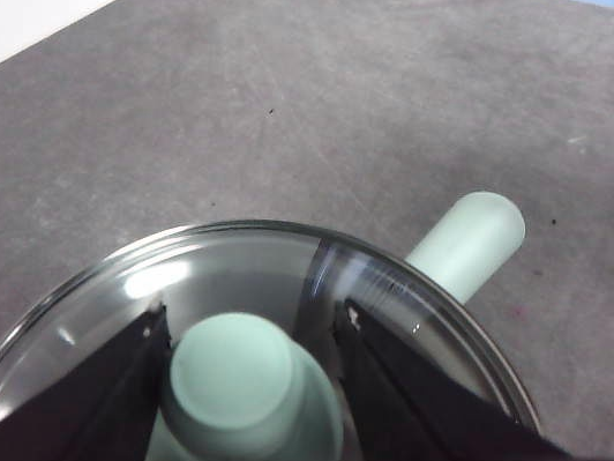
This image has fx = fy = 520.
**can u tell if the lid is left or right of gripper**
right

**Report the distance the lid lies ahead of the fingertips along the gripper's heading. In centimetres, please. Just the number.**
6.0

